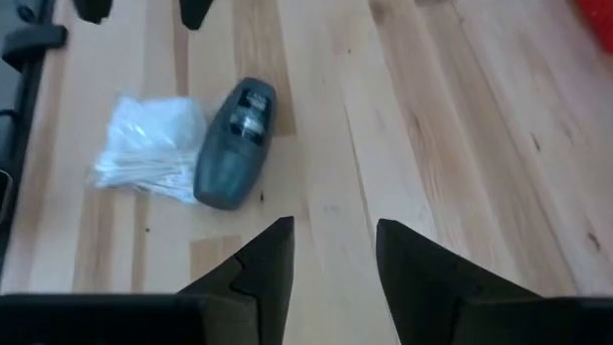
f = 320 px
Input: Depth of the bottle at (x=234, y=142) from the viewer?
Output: 22 centimeters
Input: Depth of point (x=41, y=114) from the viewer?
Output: 29 centimeters
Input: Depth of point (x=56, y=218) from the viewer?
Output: 25 centimeters
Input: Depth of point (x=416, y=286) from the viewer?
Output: 8 centimeters
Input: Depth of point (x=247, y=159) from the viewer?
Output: 22 centimeters
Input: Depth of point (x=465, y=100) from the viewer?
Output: 27 centimeters
